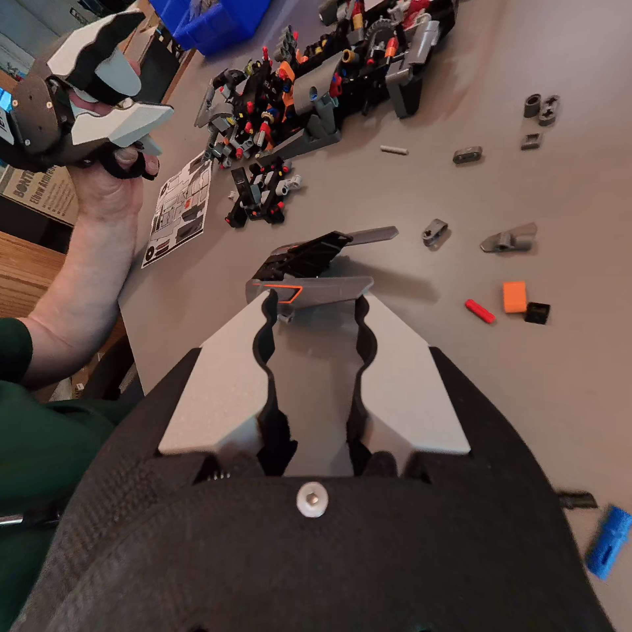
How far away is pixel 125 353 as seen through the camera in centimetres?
52.2

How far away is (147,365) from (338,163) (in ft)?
0.990

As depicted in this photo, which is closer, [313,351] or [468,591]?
[468,591]

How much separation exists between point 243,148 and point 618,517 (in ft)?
1.254

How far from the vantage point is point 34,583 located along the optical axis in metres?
0.175

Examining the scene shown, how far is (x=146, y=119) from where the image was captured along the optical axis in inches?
9.47

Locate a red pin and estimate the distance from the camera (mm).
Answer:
[479,311], 134 mm

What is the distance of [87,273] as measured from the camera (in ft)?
1.240

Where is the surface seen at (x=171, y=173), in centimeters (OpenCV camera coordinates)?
(-24.5, -24.2, 44.9)

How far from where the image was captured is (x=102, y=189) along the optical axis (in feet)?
1.016

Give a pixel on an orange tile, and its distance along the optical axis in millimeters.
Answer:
(514, 297), 124 millimeters

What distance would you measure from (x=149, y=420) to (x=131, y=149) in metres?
0.314

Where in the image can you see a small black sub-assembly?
(260, 198)

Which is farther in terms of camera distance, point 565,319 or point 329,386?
point 329,386

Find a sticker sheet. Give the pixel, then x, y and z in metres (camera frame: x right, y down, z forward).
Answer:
(181, 212), at (-0.194, -0.150, 0.382)

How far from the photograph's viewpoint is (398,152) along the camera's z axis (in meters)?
0.194

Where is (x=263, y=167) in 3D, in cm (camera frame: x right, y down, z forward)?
(-5.4, -15.3, 27.4)

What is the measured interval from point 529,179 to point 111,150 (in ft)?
1.133

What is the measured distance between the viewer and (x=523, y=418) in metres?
0.116

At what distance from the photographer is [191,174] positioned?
1.316ft

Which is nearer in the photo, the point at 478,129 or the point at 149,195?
the point at 478,129
